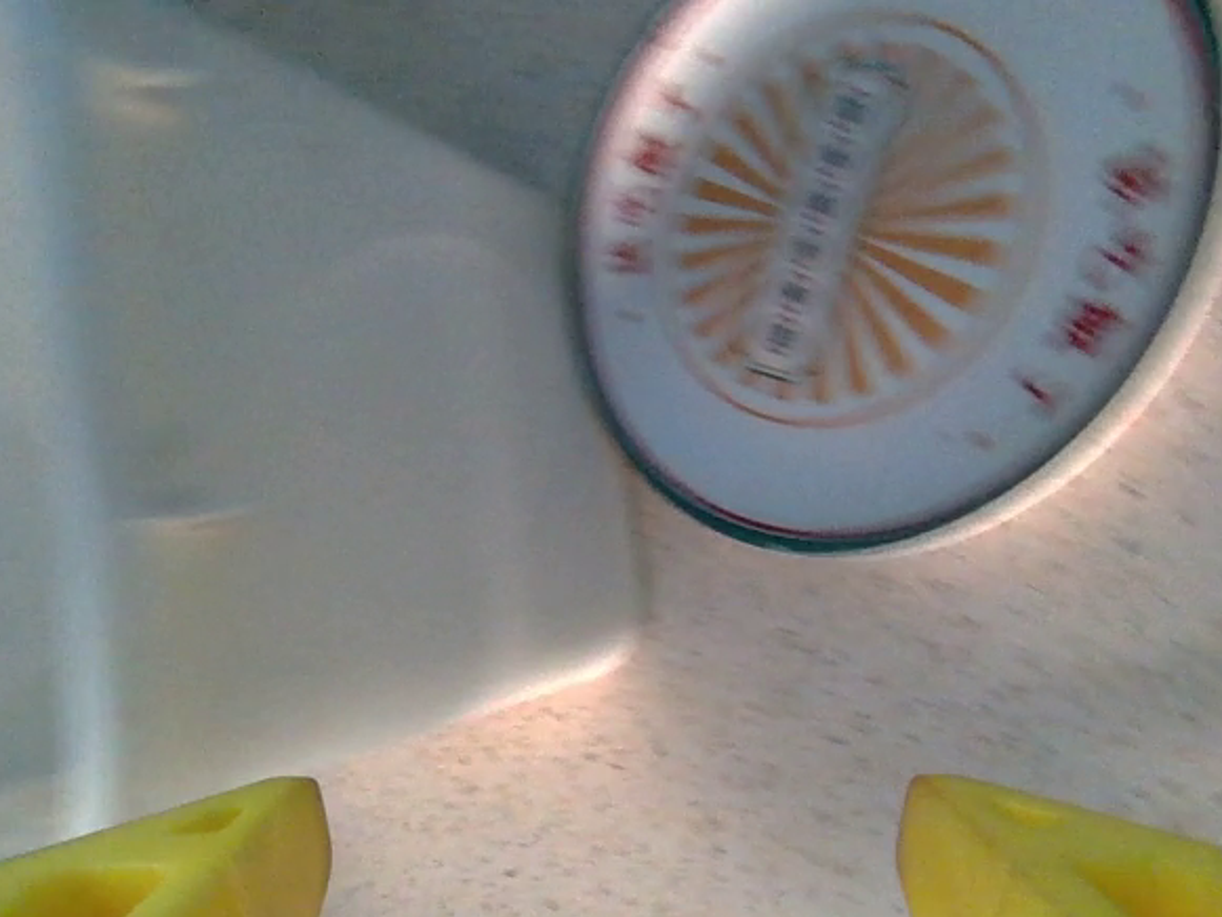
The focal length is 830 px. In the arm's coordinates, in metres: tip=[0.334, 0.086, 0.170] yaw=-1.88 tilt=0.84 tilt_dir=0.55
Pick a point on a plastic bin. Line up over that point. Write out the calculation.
Plastic bin: at (282, 421)
Spot straight below the gripper: (992, 667)
Gap right in the picture ~ -0.107 m
Gap up in the picture ~ 0.059 m
Picture right, in the arm's axes = (cos(yaw), sin(yaw)) = (cos(-1.88), sin(-1.88)) = (-0.304, -0.953)
Picture up, in the arm's axes = (-sin(yaw), cos(yaw)) = (0.953, -0.304)
Move = gap right * picture right + gap up * picture up = -0.107 * (-0.304, -0.953) + 0.059 * (0.953, -0.304) = (0.089, 0.084) m
New position = tip + move = (0.334, 0.086) + (0.089, 0.084) = (0.423, 0.170) m
Distance to move = sqrt(0.089**2 + 0.084**2) = 0.122 m
Lined up to begin with (within 0.02 m)? 0.122 >= 0.02, so no
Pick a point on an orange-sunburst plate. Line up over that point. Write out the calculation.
Orange-sunburst plate: at (903, 263)
Spot straight below the gripper: (992, 667)
Gap right in the picture ~ -0.020 m
Gap up in the picture ~ 0.108 m
Picture right, in the arm's axes = (cos(yaw), sin(yaw)) = (cos(-1.88), sin(-1.88)) = (-0.304, -0.953)
Picture up, in the arm's axes = (-sin(yaw), cos(yaw)) = (0.953, -0.304)
Move = gap right * picture right + gap up * picture up = -0.020 * (-0.304, -0.953) + 0.108 * (0.953, -0.304) = (0.109, -0.014) m
New position = tip + move = (0.334, 0.086) + (0.109, -0.014) = (0.443, 0.072) m
Distance to move = sqrt(0.109**2 + (-0.014)**2) = 0.110 m
Lined up to begin with (within 0.02 m)? 0.110 >= 0.02, so no
